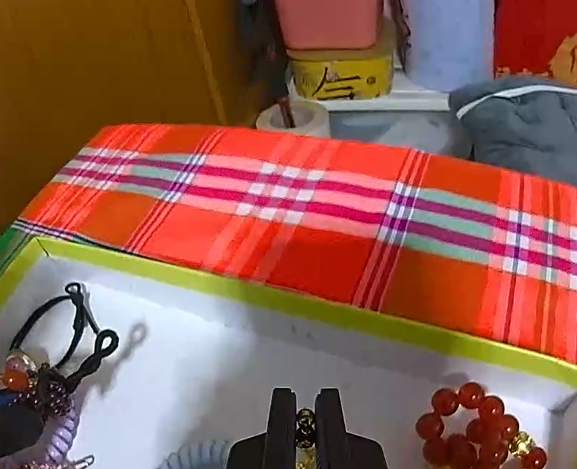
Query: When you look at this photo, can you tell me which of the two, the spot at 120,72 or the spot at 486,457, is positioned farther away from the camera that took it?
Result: the spot at 120,72
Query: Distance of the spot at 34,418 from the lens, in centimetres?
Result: roughly 14.0 centimeters
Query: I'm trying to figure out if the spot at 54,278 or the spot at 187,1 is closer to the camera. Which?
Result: the spot at 54,278
